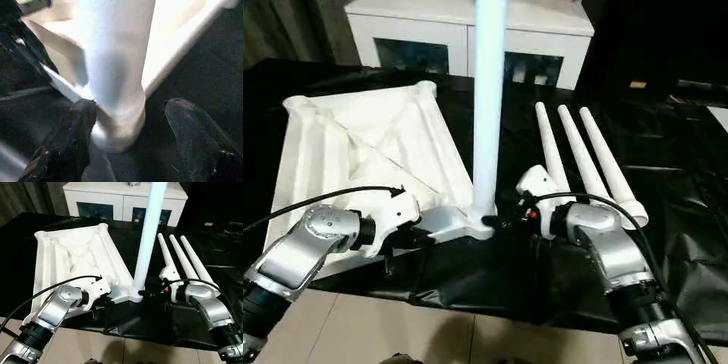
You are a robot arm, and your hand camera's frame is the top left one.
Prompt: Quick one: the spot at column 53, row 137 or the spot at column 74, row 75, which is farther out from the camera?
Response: The spot at column 74, row 75

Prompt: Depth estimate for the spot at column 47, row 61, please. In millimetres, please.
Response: Approx. 193 millimeters

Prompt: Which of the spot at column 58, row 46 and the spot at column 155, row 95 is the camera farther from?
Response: The spot at column 58, row 46

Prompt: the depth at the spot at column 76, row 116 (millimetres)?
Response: Approx. 78 millimeters

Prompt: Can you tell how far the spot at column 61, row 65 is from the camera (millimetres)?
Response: Approx. 235 millimeters

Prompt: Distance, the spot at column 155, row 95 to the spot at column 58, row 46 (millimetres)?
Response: Approx. 192 millimeters

